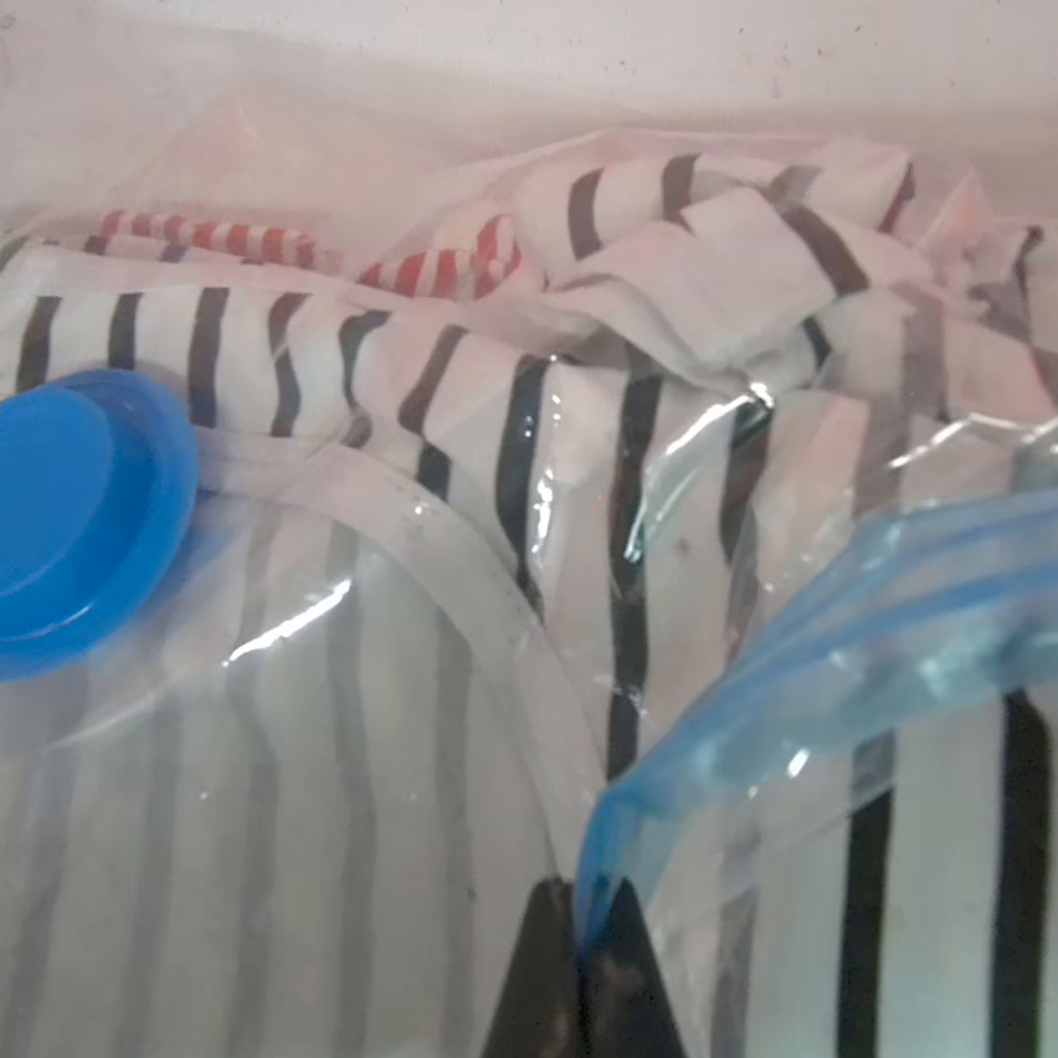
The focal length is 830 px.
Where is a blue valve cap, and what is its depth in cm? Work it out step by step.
Location: (49, 517)
Edge pixels: (4, 401), (101, 643)
Size in pixels = √((101 − 4)² + (643 − 401)²) = 261 px
True size ≈ 4.3 cm
Distance = focal length × true size ÷ size in pixels = 830 × 4.3 ÷ 261 = 13.7 cm
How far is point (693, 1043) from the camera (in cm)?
14.5
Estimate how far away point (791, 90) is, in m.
0.24
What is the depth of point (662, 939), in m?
0.15
